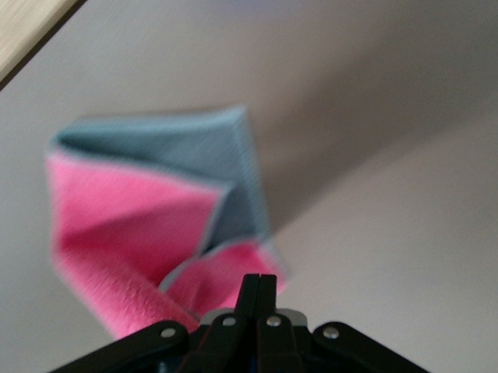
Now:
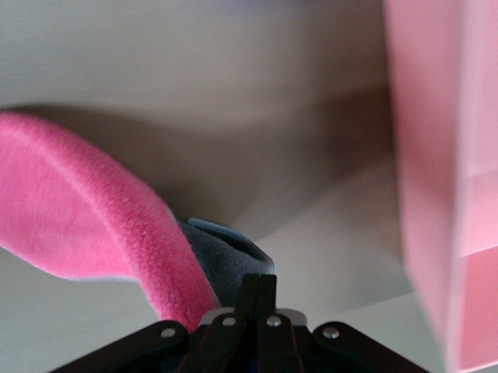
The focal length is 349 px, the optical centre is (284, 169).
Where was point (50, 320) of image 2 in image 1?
[460, 159]
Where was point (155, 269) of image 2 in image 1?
moved
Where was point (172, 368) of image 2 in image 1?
on the gripper
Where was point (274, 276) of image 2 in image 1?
on the gripper
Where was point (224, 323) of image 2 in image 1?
on the gripper
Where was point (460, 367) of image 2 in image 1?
out of view
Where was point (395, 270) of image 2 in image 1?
out of view
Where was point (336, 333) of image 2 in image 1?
on the gripper
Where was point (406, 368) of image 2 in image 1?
on the gripper
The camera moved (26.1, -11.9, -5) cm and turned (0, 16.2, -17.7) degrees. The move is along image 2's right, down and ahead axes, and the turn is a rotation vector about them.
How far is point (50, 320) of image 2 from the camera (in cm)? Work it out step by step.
Same point in image 1: (460, 159)
Lens distortion: small
Without the rotation = (460, 159) rotated by (0, -16.2, 17.7) degrees = (346, 195)
Shift in x = 346 − 50 = 296 px
Pixels from centre = 346 − 284 = 62 px
Depth = (focal length × move right − pixels from centre × move ahead) / shift = (349 × 26.1 − 62 × (-5)) / 296 = (9108.9 − (-310)) / 296 = 9418.9 / 296 = 31.8 cm
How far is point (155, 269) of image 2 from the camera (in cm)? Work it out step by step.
Same point in image 1: it moved, so can't triangulate
Estimated depth ≈ 16.4 cm
